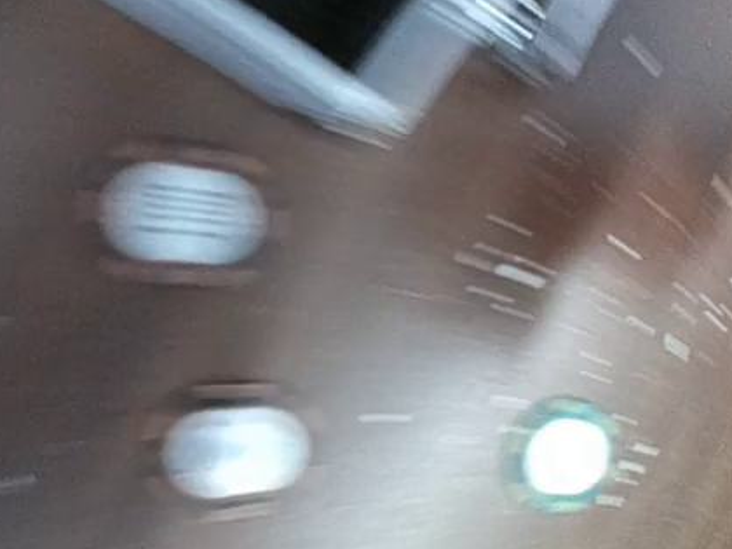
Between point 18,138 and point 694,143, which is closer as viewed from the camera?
point 18,138

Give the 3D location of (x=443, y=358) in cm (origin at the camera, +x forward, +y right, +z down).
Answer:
(17.3, 2.3, 2.5)

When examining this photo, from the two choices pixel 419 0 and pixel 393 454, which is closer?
pixel 419 0

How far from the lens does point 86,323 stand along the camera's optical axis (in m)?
0.145

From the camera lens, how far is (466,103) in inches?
6.91

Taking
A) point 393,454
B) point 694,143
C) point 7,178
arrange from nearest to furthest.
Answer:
point 7,178
point 393,454
point 694,143

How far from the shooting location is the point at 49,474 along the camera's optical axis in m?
0.141

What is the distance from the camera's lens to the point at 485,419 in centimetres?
17.7

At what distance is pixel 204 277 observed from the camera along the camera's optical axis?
154mm

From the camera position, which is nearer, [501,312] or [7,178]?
[7,178]

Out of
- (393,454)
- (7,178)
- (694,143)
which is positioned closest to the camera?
(7,178)

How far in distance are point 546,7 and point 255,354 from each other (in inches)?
5.85

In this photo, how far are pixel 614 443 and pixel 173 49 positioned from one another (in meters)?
0.192

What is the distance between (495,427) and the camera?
177 millimetres

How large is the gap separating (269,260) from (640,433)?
0.145m

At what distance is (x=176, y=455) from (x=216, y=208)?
6.9 cm

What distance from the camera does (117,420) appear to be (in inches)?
5.78

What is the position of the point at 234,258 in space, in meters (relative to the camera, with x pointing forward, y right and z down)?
(0.156, -0.036, -0.004)

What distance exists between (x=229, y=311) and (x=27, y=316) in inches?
2.23

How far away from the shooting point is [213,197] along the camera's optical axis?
15.4 centimetres

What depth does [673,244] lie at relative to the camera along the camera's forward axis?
0.199 metres

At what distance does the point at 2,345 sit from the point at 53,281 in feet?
0.077

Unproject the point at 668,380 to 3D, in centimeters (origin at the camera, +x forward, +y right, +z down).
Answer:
(19.8, 11.3, 3.9)
